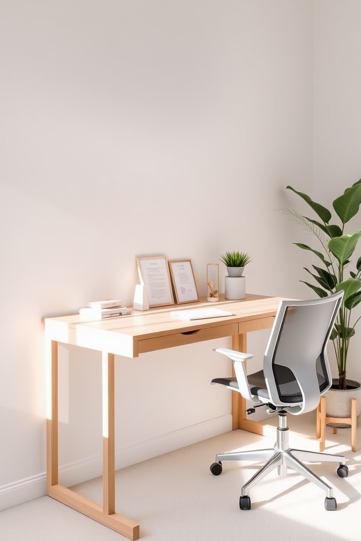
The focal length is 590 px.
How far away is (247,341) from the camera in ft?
12.8

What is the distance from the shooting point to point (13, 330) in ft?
9.01

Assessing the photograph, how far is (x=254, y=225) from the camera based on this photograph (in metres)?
3.93

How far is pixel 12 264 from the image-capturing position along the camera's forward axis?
2712 mm

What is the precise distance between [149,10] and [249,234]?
1498 mm

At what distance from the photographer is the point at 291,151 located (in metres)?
4.20

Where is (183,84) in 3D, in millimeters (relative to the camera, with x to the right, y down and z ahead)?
(19, -1073, 3412)

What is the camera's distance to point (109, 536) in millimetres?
2468

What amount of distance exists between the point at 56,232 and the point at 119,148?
582 millimetres

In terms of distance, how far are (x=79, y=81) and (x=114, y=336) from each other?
1.30m

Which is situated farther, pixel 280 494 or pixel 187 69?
pixel 187 69

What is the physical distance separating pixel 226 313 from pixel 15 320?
101cm

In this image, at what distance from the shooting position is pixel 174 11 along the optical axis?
3332mm

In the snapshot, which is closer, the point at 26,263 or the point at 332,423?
the point at 26,263

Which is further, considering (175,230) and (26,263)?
(175,230)

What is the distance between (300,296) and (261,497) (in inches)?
73.2

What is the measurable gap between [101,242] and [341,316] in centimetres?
173

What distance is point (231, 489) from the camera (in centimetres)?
289

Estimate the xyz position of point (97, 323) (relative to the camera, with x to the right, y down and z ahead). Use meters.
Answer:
(-0.38, 0.24, 2.73)

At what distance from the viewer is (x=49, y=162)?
9.26 feet

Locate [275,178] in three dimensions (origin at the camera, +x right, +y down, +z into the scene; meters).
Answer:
(0.65, -0.64, 4.08)
